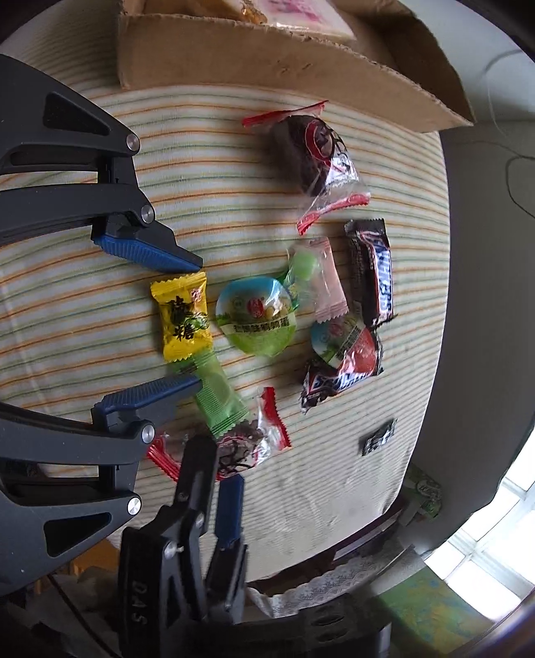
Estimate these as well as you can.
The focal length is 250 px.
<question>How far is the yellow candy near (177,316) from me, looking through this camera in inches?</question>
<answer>It's 4.7 inches away.</answer>
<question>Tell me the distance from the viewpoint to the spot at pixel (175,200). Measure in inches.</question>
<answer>Somewhere near 4.5 inches.</answer>
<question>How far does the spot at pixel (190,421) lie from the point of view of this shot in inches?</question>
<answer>Estimated at 5.8 inches.</answer>
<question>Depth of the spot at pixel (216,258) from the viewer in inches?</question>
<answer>I'd estimate 5.2 inches.</answer>
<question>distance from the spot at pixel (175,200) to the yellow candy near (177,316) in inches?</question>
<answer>Close to 2.4 inches.</answer>
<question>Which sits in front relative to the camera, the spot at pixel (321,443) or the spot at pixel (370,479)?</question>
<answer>It looks like the spot at pixel (321,443) is nearer.</answer>
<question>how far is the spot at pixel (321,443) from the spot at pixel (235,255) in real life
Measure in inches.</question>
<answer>roughly 7.0 inches</answer>
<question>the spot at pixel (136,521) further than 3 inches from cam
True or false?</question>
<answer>True.</answer>
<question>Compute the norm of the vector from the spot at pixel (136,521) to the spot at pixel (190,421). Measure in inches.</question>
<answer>Roughly 5.4 inches.</answer>
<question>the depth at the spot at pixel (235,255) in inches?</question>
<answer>That's 5.3 inches.</answer>
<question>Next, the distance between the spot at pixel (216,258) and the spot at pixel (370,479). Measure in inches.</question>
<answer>That's roughly 13.2 inches.</answer>
